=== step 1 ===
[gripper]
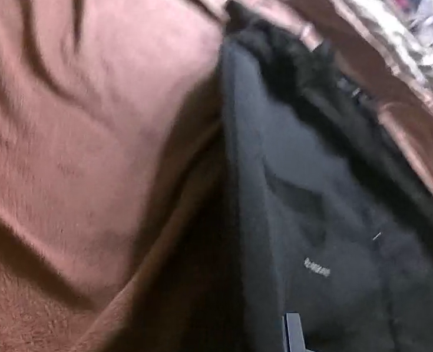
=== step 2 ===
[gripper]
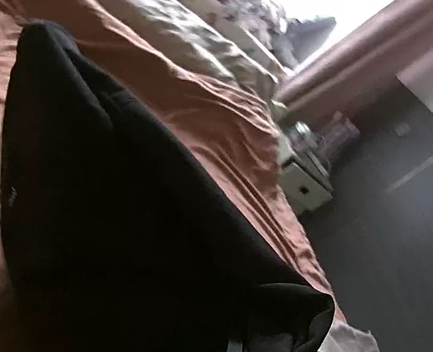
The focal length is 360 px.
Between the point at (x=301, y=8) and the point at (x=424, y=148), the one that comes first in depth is the point at (x=424, y=148).
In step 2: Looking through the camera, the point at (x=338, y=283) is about 1.67 meters away.
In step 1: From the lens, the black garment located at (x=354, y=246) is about 0.32 meters away.
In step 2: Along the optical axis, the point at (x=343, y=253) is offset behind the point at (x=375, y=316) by 0.25 meters.
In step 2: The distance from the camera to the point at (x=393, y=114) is 1.89 meters.
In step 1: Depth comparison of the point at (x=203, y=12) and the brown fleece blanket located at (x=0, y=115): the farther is the point at (x=203, y=12).
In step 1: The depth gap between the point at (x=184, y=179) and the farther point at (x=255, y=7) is 0.36 meters.
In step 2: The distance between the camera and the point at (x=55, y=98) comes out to 0.14 meters.
